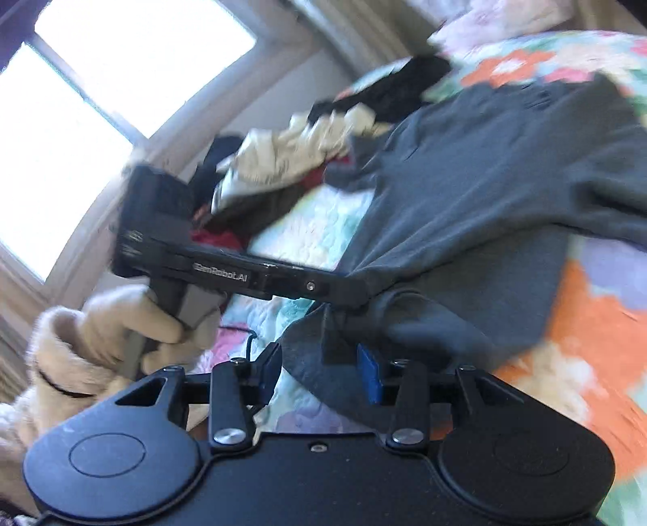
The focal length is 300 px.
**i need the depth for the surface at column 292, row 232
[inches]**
17.7 inches.

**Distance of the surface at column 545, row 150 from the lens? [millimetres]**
193 millimetres.

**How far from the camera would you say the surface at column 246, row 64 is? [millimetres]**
946 millimetres.

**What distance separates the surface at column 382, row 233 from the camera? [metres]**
0.305 metres.

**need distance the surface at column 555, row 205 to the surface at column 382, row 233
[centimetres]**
17.6 centimetres.

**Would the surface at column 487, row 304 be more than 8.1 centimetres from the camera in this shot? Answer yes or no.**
Yes.

